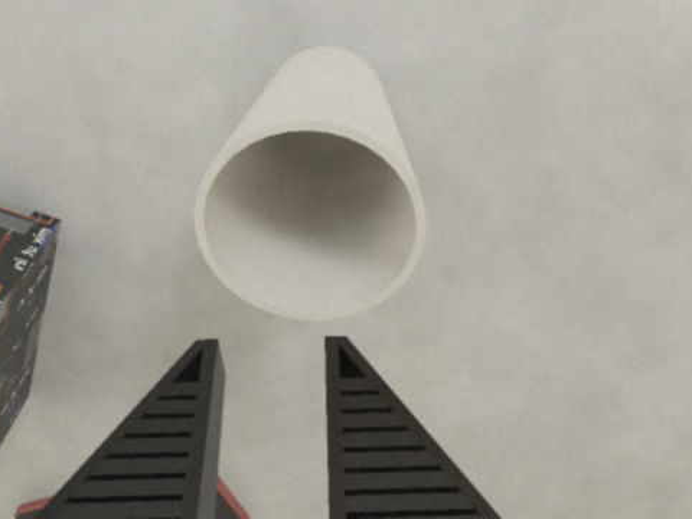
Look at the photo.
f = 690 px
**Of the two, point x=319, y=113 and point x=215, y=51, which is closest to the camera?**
point x=319, y=113

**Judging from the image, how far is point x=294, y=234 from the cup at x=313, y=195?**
0.029 metres

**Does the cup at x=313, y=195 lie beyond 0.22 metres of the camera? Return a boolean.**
true

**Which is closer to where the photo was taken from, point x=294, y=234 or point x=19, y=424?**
point x=294, y=234

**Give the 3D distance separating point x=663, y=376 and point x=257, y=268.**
0.261 metres

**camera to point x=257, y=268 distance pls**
0.238 metres

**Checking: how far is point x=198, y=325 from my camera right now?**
0.372 metres

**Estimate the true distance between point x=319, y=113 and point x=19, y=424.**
0.328 metres

